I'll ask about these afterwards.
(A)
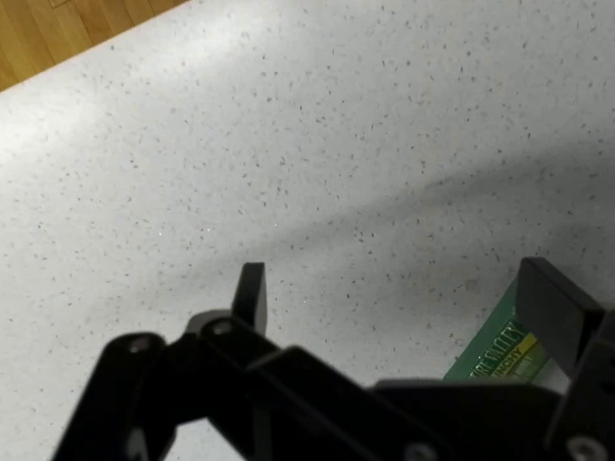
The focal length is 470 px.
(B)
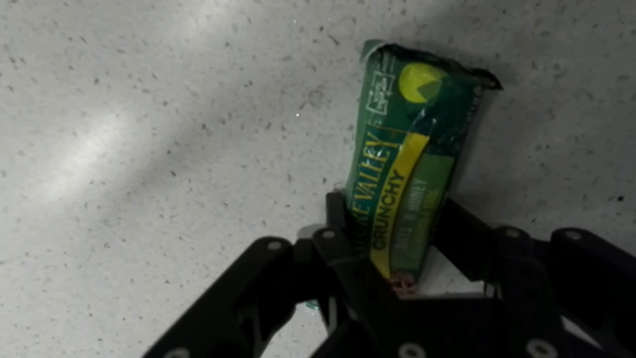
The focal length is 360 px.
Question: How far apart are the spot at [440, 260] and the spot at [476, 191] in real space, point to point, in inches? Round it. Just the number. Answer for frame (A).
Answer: 2

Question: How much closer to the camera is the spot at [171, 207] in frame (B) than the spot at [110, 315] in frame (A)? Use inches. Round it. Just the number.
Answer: 6

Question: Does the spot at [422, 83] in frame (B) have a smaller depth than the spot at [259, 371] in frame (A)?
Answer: no

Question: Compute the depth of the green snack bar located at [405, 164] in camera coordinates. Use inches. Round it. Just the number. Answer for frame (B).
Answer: 5

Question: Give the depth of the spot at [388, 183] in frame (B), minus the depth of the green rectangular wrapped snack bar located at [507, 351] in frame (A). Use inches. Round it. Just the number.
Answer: -6

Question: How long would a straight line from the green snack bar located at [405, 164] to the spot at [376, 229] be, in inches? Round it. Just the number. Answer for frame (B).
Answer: 1

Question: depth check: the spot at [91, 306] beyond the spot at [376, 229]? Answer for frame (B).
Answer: yes

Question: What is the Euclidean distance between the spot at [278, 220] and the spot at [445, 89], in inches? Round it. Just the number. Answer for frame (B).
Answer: 4

